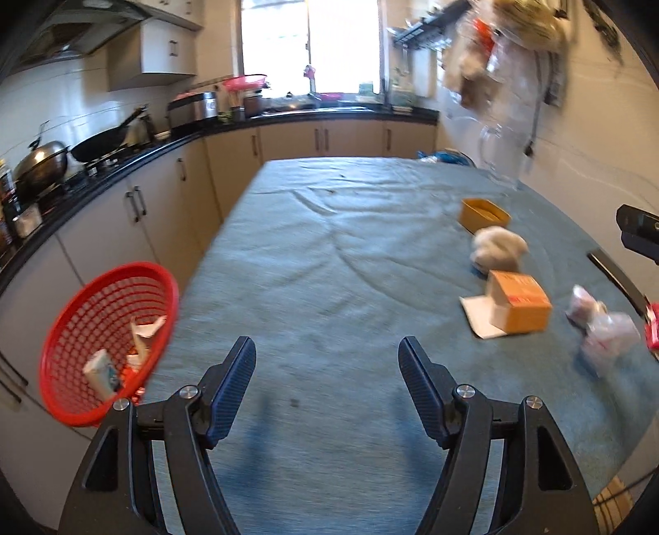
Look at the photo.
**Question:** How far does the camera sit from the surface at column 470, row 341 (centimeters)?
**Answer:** about 16.6 cm

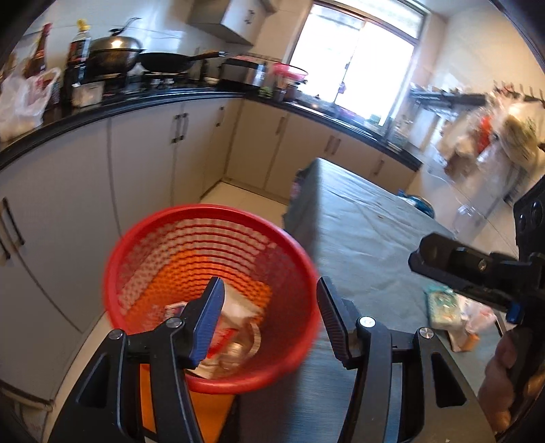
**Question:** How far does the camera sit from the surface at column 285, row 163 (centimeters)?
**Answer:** about 154.3 cm

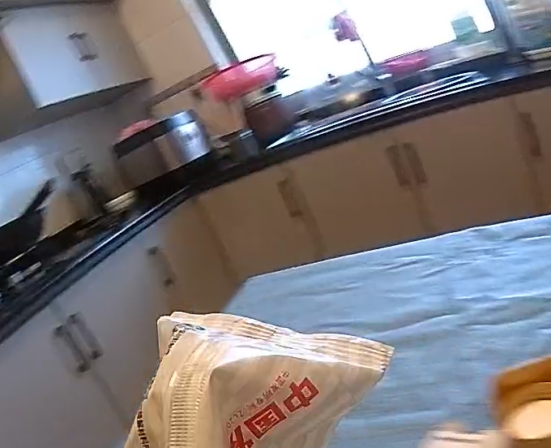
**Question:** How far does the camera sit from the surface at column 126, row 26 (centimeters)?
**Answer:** about 215.0 cm

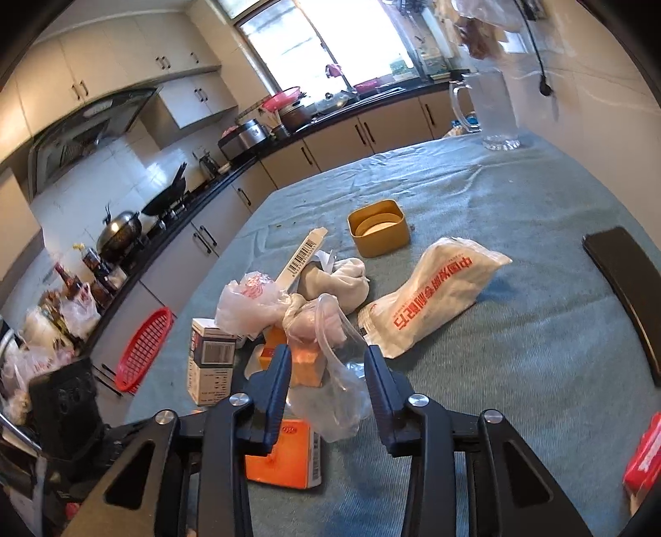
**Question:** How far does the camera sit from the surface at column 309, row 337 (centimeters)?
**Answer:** about 18.6 cm

